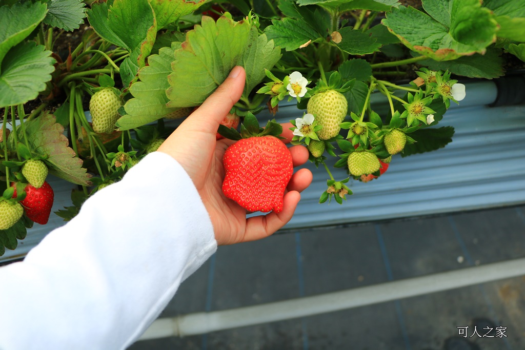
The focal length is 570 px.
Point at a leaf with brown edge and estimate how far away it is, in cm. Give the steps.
Pixel: (54, 149)
Opposite edges: (28, 121), (86, 185)
Size in pixels = √((86 − 28)² + (185 − 121)²) = 86 px
True size ≈ 7.5 cm
Distance = focal length × true size / size in pixels = 570 × 7.5 / 86 = 49.7 cm
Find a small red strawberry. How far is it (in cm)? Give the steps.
Pixel: (257, 168)
Opposite edges: (256, 119), (256, 210)
Size in pixels = 210 − 119 = 91 px
True size ≈ 7.7 cm
Distance = focal length × true size / size in pixels = 570 × 7.7 / 91 = 48.2 cm
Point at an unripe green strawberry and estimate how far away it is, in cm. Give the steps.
Pixel: (328, 111)
Opposite edges: (327, 90), (329, 138)
Size in pixels = √((329 − 327)² + (138 − 90)²) = 48 px
True size ≈ 3.9 cm
Distance = focal length × true size / size in pixels = 570 × 3.9 / 48 = 46.3 cm
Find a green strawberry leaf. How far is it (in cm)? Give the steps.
Pixel: (206, 60)
Opposite edges: (169, 106), (241, 21)
Size in pixels = √((241 − 169)² + (106 − 21)²) = 111 px
True size ≈ 8.5 cm
Distance = focal length × true size / size in pixels = 570 × 8.5 / 111 = 43.6 cm
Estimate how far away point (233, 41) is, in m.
0.437
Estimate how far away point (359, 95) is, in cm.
49.9
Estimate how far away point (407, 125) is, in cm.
48.4
